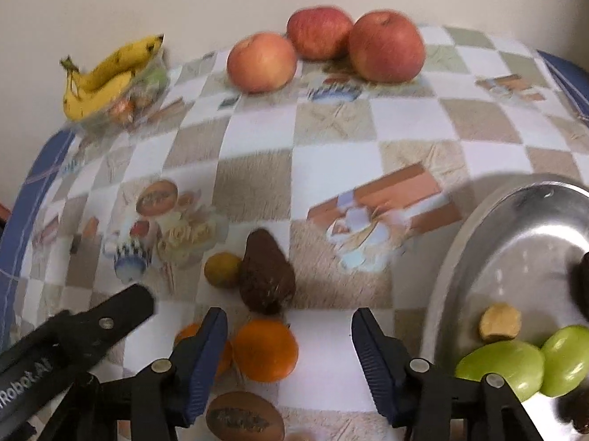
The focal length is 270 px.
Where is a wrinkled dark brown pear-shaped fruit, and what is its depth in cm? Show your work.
Pixel: (267, 276)
Edge pixels: (239, 271), (294, 271)
Size in the image = 294 - 239 = 55 px
True size ≈ 3.1 cm
Distance from the camera = focal length * true size / size in the image = 270 * 3.1 / 55 = 15.2 cm
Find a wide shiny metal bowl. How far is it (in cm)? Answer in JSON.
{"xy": [516, 252], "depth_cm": 13.3}
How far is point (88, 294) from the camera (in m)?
0.215
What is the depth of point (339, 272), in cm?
16.5
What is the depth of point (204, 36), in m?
0.311
